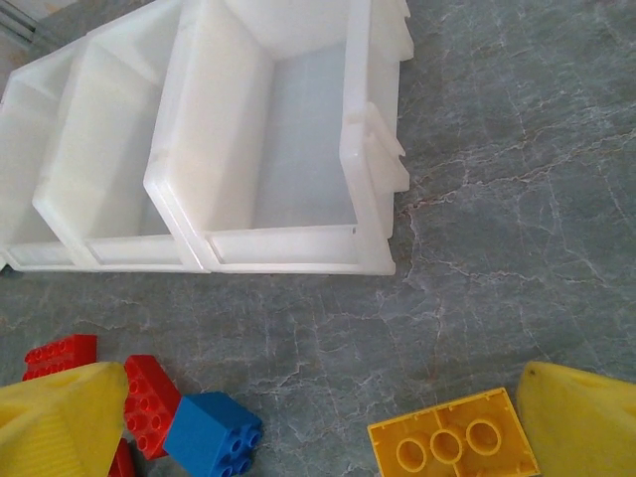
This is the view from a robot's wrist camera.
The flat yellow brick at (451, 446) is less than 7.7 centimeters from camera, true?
nope
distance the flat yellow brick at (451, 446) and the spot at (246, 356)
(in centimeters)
about 13.4 centimeters
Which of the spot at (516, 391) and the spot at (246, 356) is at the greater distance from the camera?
the spot at (246, 356)
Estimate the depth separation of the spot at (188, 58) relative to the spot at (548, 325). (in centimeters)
about 5.1 centimeters
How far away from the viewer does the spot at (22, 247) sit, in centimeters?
about 33.0 centimeters
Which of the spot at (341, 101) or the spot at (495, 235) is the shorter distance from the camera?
the spot at (495, 235)
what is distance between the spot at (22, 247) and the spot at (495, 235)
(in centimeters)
about 37.1 centimeters
